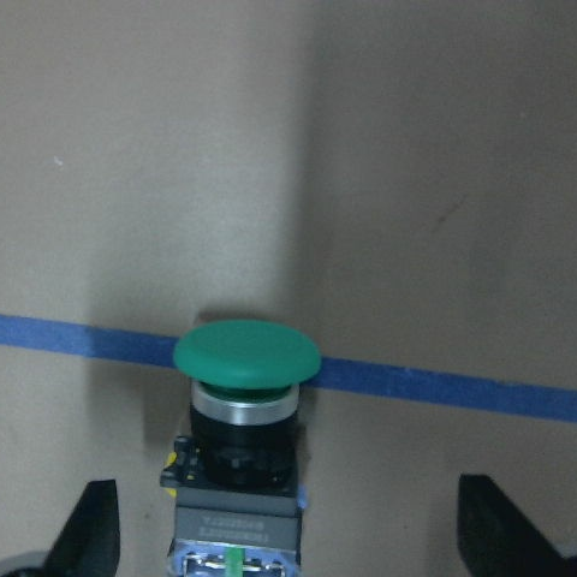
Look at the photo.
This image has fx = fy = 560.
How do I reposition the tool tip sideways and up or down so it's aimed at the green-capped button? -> 0.6 inches left and 1.7 inches up to line up with the green-capped button.
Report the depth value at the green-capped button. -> Roughly 5.6 inches from the viewpoint.
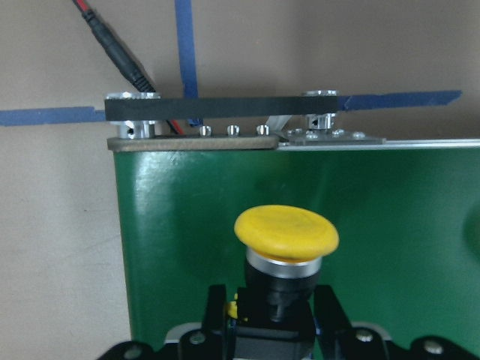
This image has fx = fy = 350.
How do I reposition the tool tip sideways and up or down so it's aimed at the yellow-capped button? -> 0.2 inches right and 1.6 inches up to line up with the yellow-capped button.
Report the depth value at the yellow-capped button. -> Roughly 5.1 inches from the viewpoint.
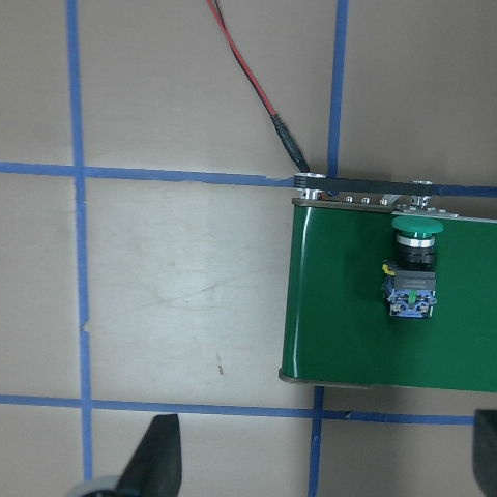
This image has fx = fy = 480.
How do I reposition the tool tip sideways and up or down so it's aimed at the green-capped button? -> 3.5 inches right and 2.0 inches up to line up with the green-capped button.
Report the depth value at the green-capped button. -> Roughly 14.7 inches from the viewpoint.
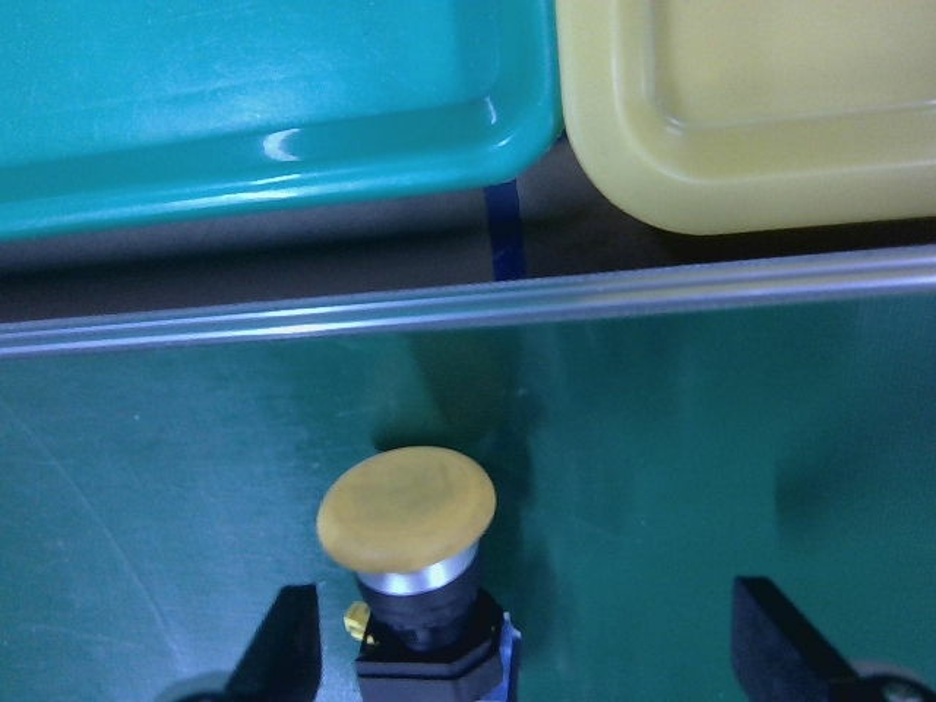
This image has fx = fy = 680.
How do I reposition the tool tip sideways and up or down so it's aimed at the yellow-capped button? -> 1.0 inches left and 1.0 inches up to line up with the yellow-capped button.
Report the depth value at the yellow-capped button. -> Roughly 5.7 inches from the viewpoint.
